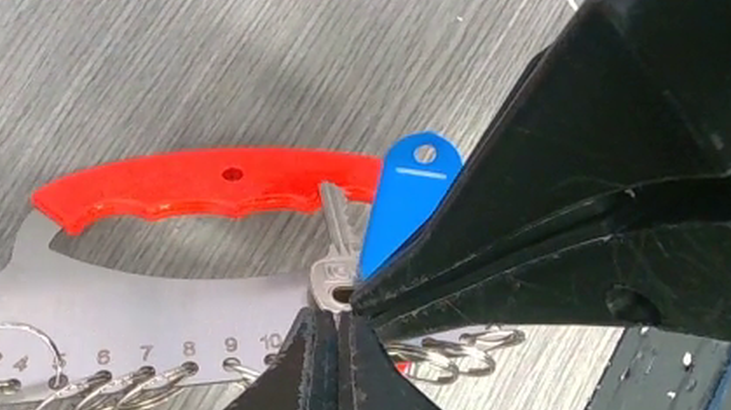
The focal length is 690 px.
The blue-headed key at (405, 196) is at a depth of 6.3in.
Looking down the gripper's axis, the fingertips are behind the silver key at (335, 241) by 1.5in.
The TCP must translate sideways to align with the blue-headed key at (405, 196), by 0.6in to the right.
